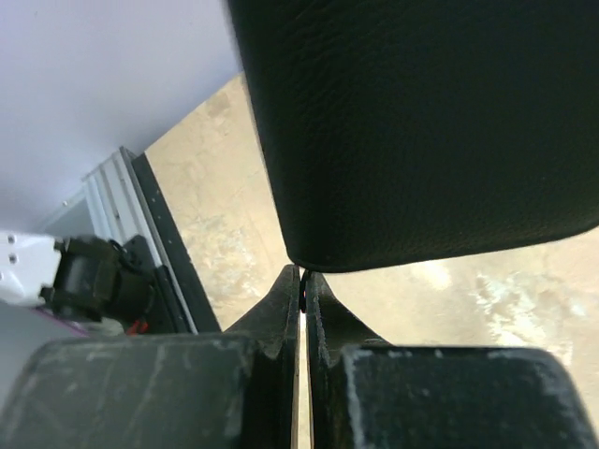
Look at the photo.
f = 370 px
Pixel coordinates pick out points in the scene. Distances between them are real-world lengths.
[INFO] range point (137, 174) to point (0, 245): 31 centimeters
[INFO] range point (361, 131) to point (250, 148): 47 centimeters
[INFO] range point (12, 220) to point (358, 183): 76 centimeters
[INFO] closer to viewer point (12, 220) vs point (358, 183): point (358, 183)
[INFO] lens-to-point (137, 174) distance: 62 centimeters
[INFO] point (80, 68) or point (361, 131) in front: point (361, 131)
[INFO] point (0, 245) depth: 33 centimeters
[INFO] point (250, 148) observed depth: 54 centimeters
